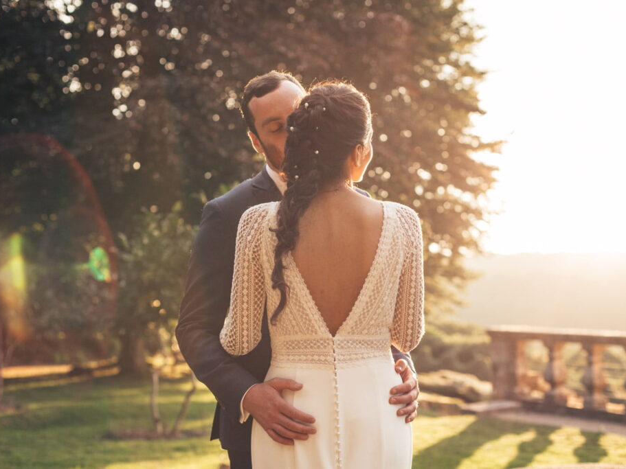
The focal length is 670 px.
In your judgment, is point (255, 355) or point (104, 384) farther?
point (104, 384)

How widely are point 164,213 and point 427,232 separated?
7572mm

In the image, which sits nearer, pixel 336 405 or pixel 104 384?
pixel 336 405

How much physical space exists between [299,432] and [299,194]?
2.56ft

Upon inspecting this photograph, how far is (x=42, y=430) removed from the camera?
9494 millimetres

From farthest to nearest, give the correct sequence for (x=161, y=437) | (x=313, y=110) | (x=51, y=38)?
(x=51, y=38)
(x=161, y=437)
(x=313, y=110)

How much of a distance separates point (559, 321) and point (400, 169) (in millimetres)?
21079

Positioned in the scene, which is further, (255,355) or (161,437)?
(161,437)

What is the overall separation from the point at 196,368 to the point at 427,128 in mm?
12990

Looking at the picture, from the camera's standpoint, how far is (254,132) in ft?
9.30

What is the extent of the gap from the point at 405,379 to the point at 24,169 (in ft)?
47.8

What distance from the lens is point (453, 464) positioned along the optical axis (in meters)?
6.49

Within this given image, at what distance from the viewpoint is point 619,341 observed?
8.62 m

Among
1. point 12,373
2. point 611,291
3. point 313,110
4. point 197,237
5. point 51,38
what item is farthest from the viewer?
point 611,291

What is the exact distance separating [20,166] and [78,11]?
362cm

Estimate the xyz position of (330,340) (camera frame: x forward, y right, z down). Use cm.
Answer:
(226, 6, 36)

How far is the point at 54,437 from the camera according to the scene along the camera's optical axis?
9.06 metres

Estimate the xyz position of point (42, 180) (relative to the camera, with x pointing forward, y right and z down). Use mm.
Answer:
(15069, -6111, -1210)

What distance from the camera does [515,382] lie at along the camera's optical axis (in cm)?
1006

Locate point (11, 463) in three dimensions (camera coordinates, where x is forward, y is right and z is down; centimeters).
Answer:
(735, -332, 253)

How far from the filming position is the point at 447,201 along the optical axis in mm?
16271

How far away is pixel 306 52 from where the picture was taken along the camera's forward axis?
13.4 meters

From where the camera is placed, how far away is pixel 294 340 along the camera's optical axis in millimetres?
2301
